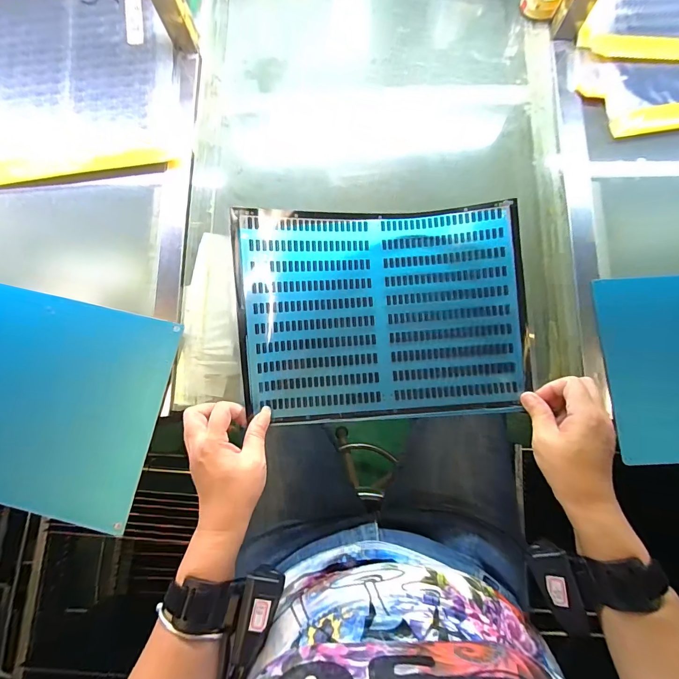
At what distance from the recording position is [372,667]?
195 millimetres

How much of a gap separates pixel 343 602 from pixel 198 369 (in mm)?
282

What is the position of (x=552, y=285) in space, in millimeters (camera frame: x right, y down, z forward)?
(255, -65, 423)

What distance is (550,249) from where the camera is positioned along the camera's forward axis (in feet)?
1.399

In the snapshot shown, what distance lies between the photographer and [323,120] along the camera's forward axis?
46.7 cm

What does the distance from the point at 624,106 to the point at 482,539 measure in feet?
1.876

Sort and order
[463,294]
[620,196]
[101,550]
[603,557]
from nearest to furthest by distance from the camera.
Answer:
[603,557], [463,294], [620,196], [101,550]

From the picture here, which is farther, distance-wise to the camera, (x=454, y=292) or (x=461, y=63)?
(x=461, y=63)

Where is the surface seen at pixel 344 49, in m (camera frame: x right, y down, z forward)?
(0.008, -0.405, 0.493)

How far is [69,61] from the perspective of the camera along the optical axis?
0.480 metres

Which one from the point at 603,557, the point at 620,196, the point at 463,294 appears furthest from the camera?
the point at 620,196

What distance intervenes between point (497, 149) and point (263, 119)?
30.6 centimetres

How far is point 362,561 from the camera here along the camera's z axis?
38.6 cm

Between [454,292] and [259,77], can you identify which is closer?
[454,292]

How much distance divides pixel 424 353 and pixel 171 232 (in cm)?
35.0

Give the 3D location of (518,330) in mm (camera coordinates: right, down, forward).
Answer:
(204, -10, 401)

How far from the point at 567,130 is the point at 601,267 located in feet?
0.597

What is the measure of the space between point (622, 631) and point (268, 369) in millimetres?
400

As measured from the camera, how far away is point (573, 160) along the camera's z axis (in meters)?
0.441

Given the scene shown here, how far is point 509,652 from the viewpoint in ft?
0.682

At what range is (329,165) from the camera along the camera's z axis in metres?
0.456

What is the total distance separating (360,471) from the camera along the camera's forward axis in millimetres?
1087

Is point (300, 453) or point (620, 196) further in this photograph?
point (620, 196)
